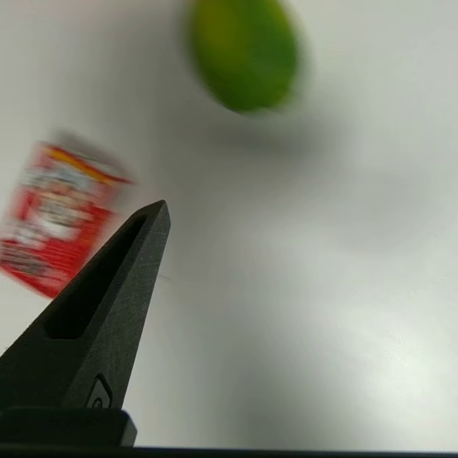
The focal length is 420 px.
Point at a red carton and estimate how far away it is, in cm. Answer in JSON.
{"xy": [58, 215], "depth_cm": 24.9}
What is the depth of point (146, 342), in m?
0.293
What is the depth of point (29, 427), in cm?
6.1
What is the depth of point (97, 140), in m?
0.290
